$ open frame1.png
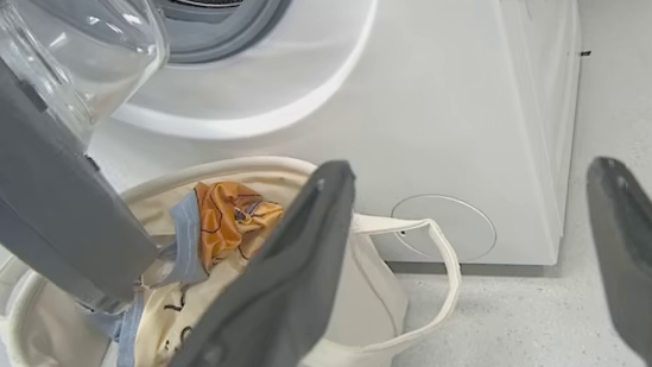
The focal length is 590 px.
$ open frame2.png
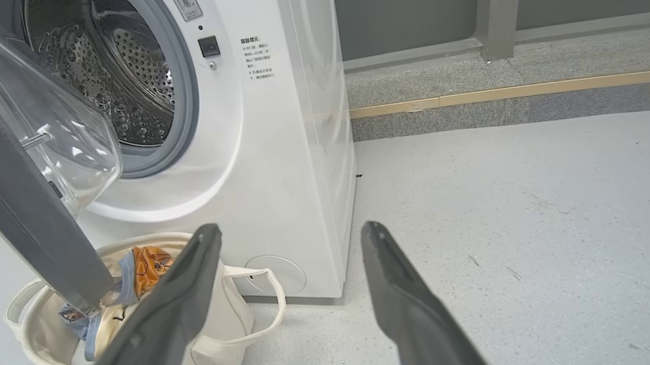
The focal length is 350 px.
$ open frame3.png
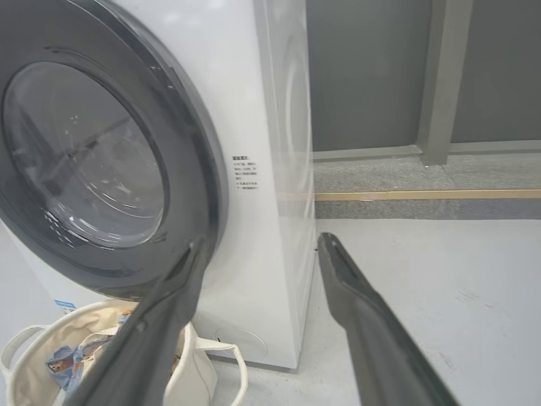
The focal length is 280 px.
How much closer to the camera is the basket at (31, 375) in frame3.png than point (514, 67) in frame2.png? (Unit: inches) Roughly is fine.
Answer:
26 inches
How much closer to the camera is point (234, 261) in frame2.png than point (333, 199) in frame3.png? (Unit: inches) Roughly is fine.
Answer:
18 inches
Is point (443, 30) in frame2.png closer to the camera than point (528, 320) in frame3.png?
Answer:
no
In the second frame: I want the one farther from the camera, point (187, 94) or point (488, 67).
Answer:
point (488, 67)
